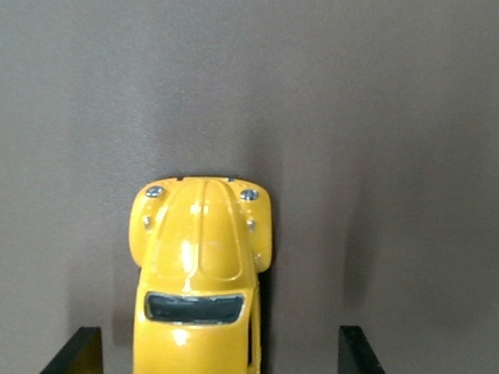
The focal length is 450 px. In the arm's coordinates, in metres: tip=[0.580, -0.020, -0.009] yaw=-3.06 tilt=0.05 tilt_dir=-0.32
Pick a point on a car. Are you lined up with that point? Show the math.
Car: at (200, 292)
Where the gripper would land: (220, 338)
Error right in the picture ≈ -0.002 m
Error up in the picture ≈ 0.028 m
Picture right, in the arm's axes = (cos(yaw), sin(yaw)) = (cos(-3.06), sin(-3.06)) = (-0.997, -0.082)
Picture up, in the arm's axes = (-sin(yaw), cos(yaw)) = (0.082, -0.997)
Move = error right × picture right + error up × picture up = -0.002 × (-0.997, -0.082) + 0.028 × (0.082, -0.997) = (0.004, -0.028) m
Target = tip + move = (0.580, -0.020) + (0.004, -0.028) = (0.584, -0.048) m
Distance to move = √(0.004² + (-0.028)²) = 0.028 m
Lined up (within 0.02 m)? 0.028 ≥ 0.02, so no
